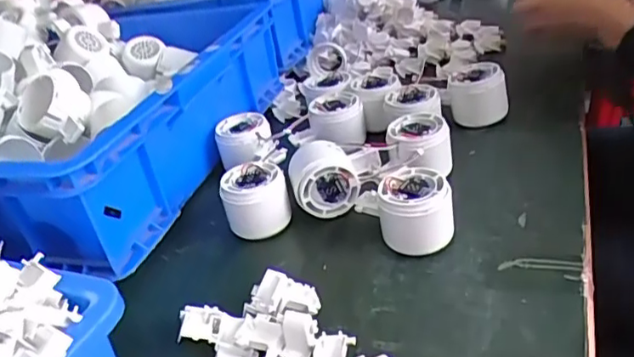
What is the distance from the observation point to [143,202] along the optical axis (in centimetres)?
53.1

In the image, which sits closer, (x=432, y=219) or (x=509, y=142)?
(x=432, y=219)

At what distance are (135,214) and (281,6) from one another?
36.4cm

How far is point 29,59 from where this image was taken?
0.650 m

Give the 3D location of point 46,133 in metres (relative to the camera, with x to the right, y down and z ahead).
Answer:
(-0.264, -0.044, 0.576)

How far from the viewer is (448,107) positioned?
62.5 centimetres

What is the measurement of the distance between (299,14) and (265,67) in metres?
0.119

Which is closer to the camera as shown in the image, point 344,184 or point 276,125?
point 344,184

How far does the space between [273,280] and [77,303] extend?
0.137 m

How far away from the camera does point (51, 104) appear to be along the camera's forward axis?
56.3cm

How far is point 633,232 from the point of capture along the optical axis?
704 mm

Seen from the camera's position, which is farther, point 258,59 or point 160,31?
point 160,31

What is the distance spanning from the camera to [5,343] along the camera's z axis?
0.321 metres

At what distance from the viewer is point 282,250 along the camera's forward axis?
1.686ft

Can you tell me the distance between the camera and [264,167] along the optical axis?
536 millimetres

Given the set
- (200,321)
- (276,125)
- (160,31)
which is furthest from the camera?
(160,31)

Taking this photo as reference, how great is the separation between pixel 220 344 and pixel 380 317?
0.376 ft

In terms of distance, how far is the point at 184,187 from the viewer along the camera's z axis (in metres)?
0.580

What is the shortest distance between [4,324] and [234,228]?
0.221m

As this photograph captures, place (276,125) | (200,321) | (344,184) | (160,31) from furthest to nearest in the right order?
(160,31)
(276,125)
(344,184)
(200,321)

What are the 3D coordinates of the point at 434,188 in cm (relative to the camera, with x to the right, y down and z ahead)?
(9.1, 0.8, 45.9)

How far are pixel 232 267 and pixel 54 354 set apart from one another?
7.60 inches

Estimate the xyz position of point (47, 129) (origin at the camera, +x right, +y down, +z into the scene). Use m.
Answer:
(-0.261, -0.047, 0.572)
